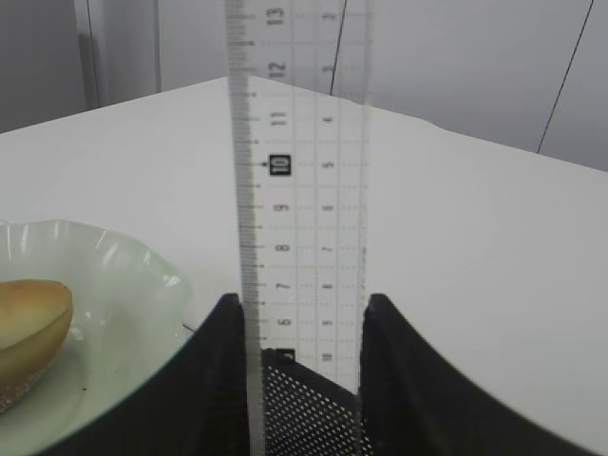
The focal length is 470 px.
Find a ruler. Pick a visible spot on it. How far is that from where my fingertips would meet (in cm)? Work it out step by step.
Where the fingertips would meet: at (301, 307), depth ≈ 12.1 cm
Ruler: at (298, 137), depth ≈ 11.1 cm
Forward = object depth - fingertip depth = 11.1 - 12.1 = -1.0 cm
Right of the fingertips ≈ -0.1 cm
Down from the fingertips ≈ -4.3 cm
Straight-line distance = √(forward² + right² + down²) = √((-1.0)² + (-0.1)² + (-4.3)²) = 4.4 cm
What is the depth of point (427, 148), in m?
0.696
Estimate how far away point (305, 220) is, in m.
0.116
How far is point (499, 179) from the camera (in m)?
0.618
